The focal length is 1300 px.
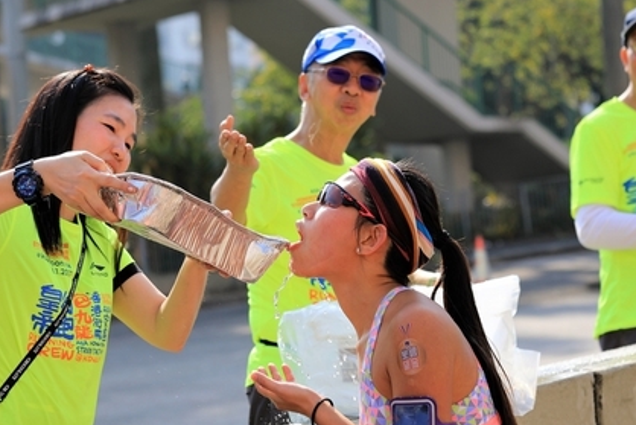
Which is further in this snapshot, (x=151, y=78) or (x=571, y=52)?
(x=571, y=52)

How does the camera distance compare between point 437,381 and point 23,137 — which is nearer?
point 437,381

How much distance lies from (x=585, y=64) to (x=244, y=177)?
37150 mm

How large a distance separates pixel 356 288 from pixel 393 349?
26 cm

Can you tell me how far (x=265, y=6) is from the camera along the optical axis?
28158mm

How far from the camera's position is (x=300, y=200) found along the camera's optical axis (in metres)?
4.74

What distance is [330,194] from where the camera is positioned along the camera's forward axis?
3.27 metres

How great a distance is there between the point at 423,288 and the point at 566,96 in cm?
3607

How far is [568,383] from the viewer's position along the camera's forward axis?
4.72m

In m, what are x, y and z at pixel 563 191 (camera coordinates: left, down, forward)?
(-6.40, -0.55, 33.94)

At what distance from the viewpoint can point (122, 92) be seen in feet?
11.9

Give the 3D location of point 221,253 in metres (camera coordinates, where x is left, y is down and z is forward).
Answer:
(0.25, 0.10, 3.31)

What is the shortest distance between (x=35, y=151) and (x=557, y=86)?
36057 millimetres

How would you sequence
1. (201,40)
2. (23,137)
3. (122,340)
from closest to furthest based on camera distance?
1. (23,137)
2. (122,340)
3. (201,40)

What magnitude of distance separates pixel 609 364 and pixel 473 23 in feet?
130

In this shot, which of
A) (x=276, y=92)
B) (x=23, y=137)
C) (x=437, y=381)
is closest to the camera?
(x=437, y=381)

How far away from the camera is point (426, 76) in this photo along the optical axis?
29.7 metres

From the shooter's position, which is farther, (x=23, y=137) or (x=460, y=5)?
(x=460, y=5)

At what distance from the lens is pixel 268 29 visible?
29.2m

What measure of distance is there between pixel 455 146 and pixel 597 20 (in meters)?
7.08

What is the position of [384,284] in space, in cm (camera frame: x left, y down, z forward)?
(-17, 18, 327)

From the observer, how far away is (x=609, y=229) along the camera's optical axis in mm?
5400

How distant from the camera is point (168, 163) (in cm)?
2547
